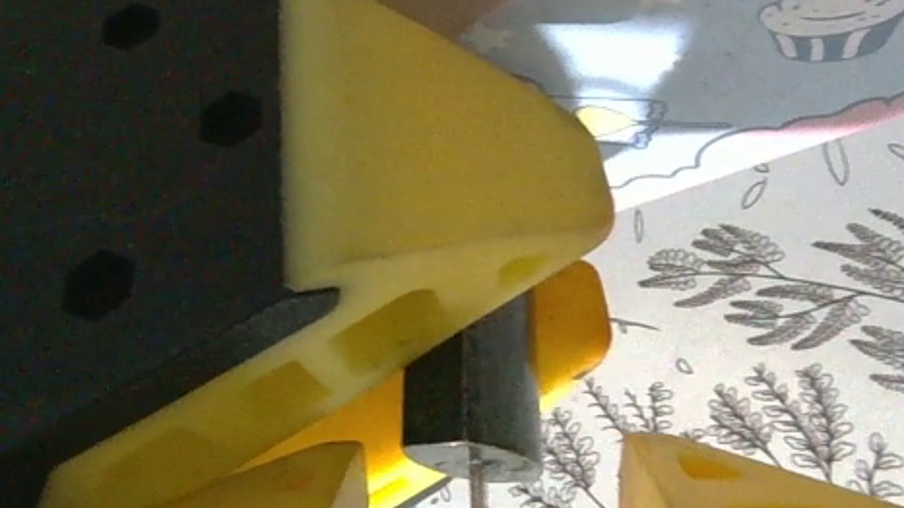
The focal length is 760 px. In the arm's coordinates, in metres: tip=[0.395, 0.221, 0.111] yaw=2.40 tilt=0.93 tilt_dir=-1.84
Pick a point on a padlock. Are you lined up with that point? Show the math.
Padlock: pixel (476, 388)
Where the gripper would land, going straight down: (492, 474)
Gap right in the image ≈ 0.006 m, ignoring height (the point only appears left of the landing spot because of the viewpoint)
Gap up in the image ≈ 0.008 m
Image right, in the arm's axes = (cos(yaw), sin(yaw)) = (cos(2.40), sin(2.40)) = (-0.737, 0.675)
Image up, in the arm's axes = (-sin(yaw), cos(yaw)) = (-0.675, -0.737)
Move = gap right × image right + gap up × image up = 0.006 × (-0.737, 0.675) + 0.008 × (-0.675, -0.737) = (-0.010, -0.002) m
New position = tip + move = (0.395, 0.221) + (-0.010, -0.002) = (0.385, 0.219) m
Distance to move = √((-0.010)² + (-0.002)²) = 0.010 m
Lined up (within 0.02 m)? 0.010 < 0.02, so yes
